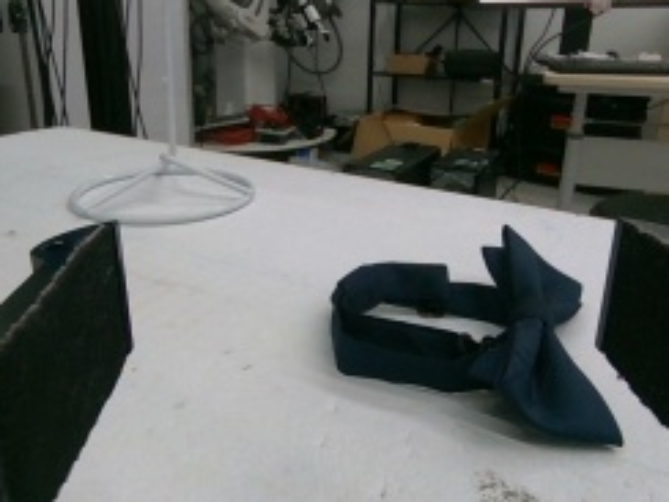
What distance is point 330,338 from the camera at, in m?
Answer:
0.261 meters
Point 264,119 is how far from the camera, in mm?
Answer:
3187 millimeters
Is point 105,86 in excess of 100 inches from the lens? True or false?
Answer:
false
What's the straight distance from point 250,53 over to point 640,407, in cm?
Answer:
321.0 centimeters
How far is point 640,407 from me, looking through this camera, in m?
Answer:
0.224 meters
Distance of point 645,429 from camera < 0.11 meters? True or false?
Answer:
false
